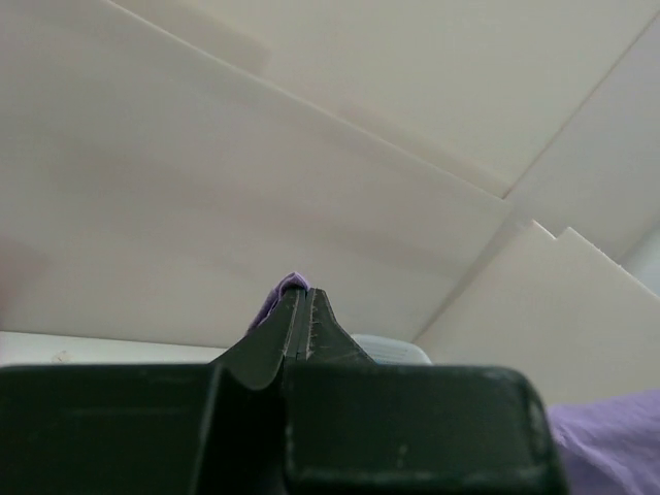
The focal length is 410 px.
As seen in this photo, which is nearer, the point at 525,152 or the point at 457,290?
the point at 525,152

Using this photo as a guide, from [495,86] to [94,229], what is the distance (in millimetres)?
758

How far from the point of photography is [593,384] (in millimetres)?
788

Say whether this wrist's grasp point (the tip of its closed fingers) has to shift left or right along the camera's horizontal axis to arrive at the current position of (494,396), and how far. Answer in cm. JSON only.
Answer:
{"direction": "right", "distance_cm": 1.9}

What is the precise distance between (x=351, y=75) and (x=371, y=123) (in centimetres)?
9.5

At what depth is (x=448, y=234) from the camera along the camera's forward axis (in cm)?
95.7

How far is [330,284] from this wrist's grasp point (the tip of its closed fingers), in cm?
76.1

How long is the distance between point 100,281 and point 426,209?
654 millimetres

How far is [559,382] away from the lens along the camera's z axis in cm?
84.3

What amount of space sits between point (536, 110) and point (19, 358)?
106.6cm

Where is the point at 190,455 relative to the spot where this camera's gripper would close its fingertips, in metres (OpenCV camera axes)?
(-0.005, 0.000, -0.117)

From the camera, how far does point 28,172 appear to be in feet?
1.831

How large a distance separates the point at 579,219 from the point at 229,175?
933 millimetres

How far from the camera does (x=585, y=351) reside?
2.672 ft

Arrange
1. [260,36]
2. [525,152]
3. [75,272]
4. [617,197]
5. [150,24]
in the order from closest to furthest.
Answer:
[150,24] < [260,36] < [75,272] < [525,152] < [617,197]

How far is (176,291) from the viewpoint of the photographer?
76.9cm

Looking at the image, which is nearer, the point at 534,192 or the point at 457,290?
the point at 534,192

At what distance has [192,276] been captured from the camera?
0.762 m

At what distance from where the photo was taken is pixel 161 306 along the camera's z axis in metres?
0.777

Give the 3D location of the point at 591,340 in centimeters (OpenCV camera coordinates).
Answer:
(54.4, 18.1, 80.9)

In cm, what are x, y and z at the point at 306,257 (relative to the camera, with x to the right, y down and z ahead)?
(-3.2, 1.2, 83.5)

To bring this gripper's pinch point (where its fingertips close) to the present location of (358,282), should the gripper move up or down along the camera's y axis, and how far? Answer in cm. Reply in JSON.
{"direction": "down", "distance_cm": 5.4}

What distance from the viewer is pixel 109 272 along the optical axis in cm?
69.5

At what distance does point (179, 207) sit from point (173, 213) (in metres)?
0.015

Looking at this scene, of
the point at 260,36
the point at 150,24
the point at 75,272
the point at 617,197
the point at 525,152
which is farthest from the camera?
the point at 617,197

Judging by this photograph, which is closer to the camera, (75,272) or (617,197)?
(75,272)

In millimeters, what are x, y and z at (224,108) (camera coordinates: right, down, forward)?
(-147, -214, 604)
